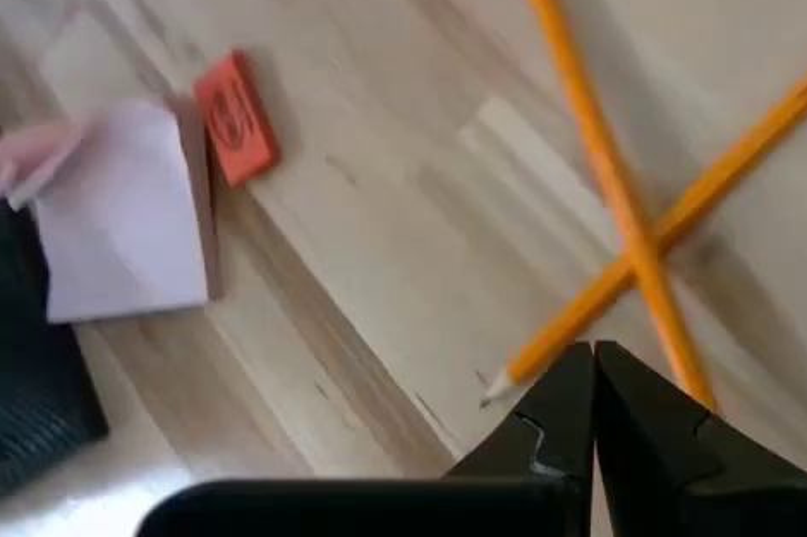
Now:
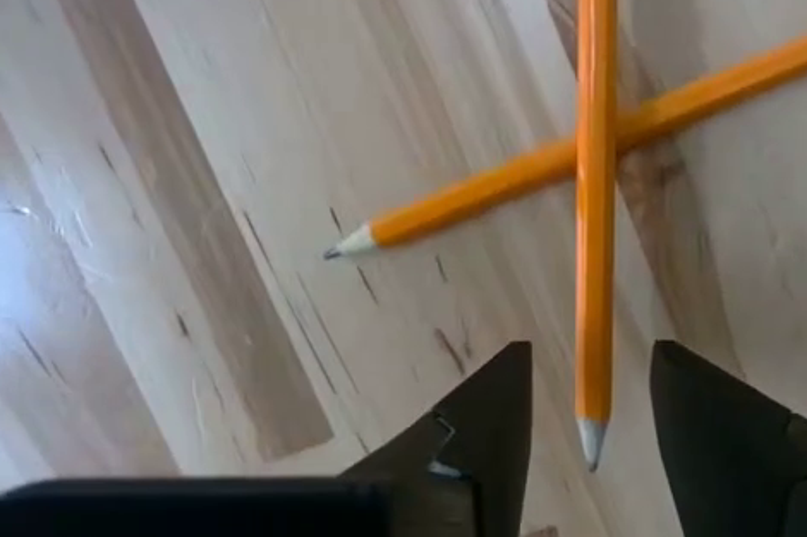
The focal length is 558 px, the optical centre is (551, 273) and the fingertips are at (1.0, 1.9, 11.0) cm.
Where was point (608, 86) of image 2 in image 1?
[634, 209]
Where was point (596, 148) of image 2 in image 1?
[642, 254]
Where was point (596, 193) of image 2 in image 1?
[655, 286]
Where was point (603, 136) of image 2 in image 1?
[644, 244]
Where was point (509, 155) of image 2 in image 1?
[583, 283]
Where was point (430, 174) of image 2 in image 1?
[534, 317]
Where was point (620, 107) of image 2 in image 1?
[651, 218]
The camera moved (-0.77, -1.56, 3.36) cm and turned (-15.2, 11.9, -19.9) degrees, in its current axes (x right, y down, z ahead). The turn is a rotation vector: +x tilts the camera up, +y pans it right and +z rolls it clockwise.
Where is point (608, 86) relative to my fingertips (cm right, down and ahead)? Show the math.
Same point in image 1: (634, 209)
Lens distortion: small
Corrected for the turn = (634, 209) rotated by (15.2, -11.9, 19.9) degrees = (565, 69)
Shift in x = 565 − 608 = -43 px
Pixels from centre = 565 − 551 = 14 px
Depth = (focal length × move right − pixels from centre × move ahead) ÷ shift = (558 × (-0.77) − 14 × 3.36) ÷ (-43) = (-429.66 − 47.04) ÷ (-43) = -476.7 ÷ (-43) = 11.1 cm
Right of the camera = (x − centre x) × depth ÷ focal length = (608 − 551) × 11.1 ÷ 558 = 1.1 cm
Down from the camera = (y − centre y) × depth ÷ focal length = (86 − 273) × 11.1 ÷ 558 = -3.7 cm
Offset = (right, down, depth) − fingertips = (1.1, -3.7, 11.1) − (1.0, 1.9, 11.0) = (0.1, -5.6, 0.1) cm
Between the fingers? no
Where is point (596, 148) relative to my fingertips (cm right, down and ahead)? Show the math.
Same point in image 1: (642, 254)
Lens distortion: small
Corrected for the turn = (642, 254) rotated by (15.2, -11.9, 19.9) degrees = (555, 118)
Shift in x = 555 − 596 = -41 px
Pixels from centre = 555 − 551 = 4 px
Depth = (focal length × move right − pixels from centre × move ahead) ÷ shift = (558 × (-0.77) − 4 × 3.36) ÷ (-41) = (-429.66 − 13.44) ÷ (-41) = -443.1 ÷ (-41) = 10.8 cm
Right of the camera = (x − centre x) × depth ÷ focal length = (596 − 551) × 10.8 ÷ 558 = 0.9 cm
Down from the camera = (y − centre y) × depth ÷ focal length = (148 − 273) × 10.8 ÷ 558 = -2.4 cm
Offset = (right, down, depth) − fingertips = (0.9, -2.4, 10.8) − (1.0, 1.9, 11.0) = (-0.1, -4.3, -0.2) cm
Between the fingers? no
